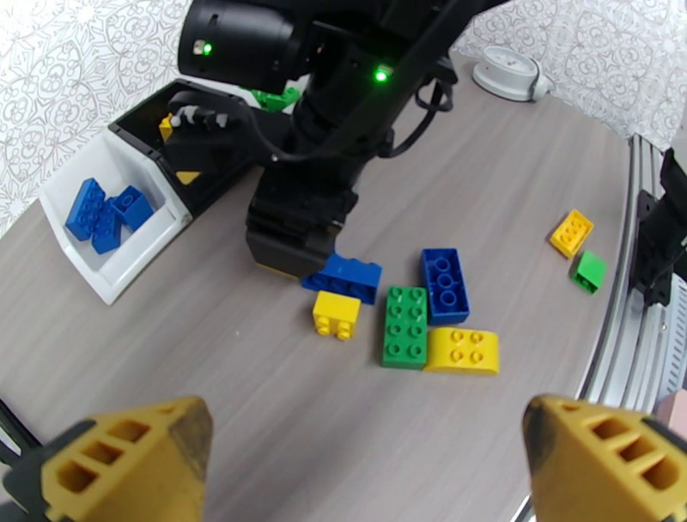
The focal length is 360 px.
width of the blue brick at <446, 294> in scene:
0.032 m.
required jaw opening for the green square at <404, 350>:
0.031 m.
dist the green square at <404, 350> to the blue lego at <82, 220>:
0.345 m.
